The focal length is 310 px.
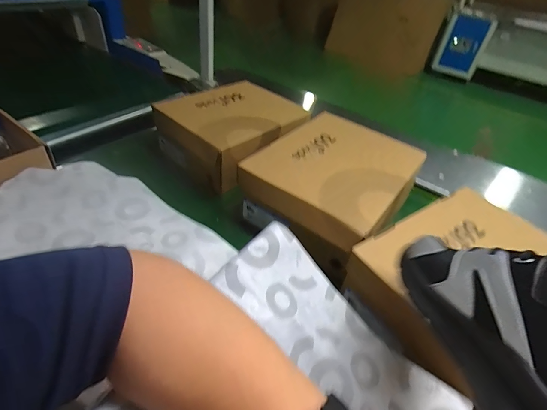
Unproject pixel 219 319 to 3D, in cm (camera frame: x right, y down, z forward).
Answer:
(-3.6, 7.7, 21.0)

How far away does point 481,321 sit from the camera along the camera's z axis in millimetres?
216

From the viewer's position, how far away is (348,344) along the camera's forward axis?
32.7 centimetres

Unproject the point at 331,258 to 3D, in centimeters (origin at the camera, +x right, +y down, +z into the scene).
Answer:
(9.4, 8.7, 50.9)

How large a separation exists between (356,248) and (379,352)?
131mm

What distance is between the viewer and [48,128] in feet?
2.333

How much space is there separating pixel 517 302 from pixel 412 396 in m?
0.174

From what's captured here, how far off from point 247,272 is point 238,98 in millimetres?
553

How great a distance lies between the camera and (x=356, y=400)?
298 millimetres

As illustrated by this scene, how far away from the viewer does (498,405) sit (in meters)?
0.179

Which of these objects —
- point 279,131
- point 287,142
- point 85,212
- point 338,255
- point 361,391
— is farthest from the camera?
point 279,131

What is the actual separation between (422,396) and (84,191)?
1.583 feet

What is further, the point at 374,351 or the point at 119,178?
the point at 119,178

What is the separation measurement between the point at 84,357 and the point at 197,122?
2.050 ft

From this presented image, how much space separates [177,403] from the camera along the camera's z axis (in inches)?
7.06

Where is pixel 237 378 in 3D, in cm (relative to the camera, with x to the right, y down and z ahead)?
(-2.2, 10.4, 18.8)

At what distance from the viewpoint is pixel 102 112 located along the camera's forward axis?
84.1 centimetres

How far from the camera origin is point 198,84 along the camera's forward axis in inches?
37.03

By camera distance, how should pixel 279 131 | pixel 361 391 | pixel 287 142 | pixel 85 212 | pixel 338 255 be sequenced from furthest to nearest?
1. pixel 279 131
2. pixel 287 142
3. pixel 338 255
4. pixel 85 212
5. pixel 361 391

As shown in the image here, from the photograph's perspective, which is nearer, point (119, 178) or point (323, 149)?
point (119, 178)

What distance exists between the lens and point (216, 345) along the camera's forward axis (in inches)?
7.76

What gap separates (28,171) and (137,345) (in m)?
0.376

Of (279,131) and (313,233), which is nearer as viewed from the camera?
(313,233)
